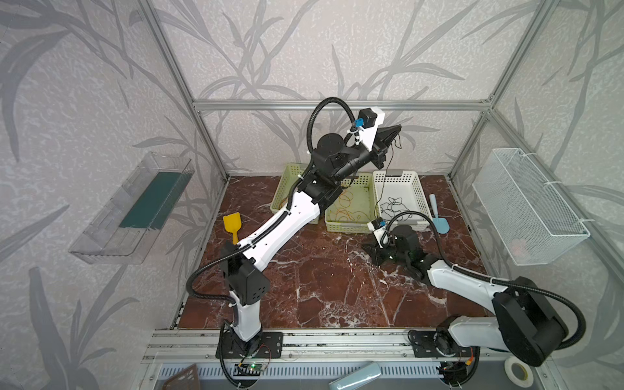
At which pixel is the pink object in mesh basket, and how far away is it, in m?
(518, 247), 0.743 m
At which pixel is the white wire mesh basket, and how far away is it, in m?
(529, 228), 0.785 m
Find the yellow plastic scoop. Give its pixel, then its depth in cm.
(233, 222), 104.3 cm
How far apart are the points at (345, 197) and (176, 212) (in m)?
0.70
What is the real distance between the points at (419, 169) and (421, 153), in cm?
11.1
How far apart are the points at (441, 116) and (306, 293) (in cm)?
91.6
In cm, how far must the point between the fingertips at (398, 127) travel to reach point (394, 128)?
2.1
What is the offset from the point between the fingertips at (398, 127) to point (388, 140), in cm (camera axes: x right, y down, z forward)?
-2.5, 2.9, 0.6
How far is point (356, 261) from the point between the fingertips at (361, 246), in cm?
10.5
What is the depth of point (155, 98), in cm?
79.1
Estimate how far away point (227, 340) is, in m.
0.76
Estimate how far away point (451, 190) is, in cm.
118.6
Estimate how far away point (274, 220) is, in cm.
49.9
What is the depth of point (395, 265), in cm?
93.0
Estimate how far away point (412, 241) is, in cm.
67.2
